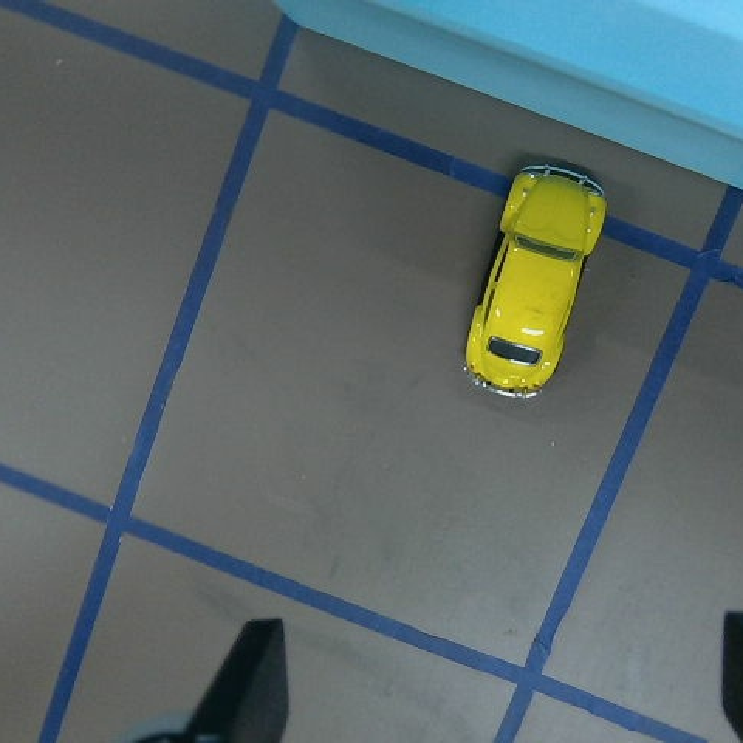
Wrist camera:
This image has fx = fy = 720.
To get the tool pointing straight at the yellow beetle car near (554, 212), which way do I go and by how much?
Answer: Right: 0.039 m, up: 0.116 m
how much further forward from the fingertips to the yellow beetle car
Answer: 0.189 m
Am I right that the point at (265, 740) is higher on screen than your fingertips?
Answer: No
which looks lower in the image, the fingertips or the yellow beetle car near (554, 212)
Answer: The fingertips
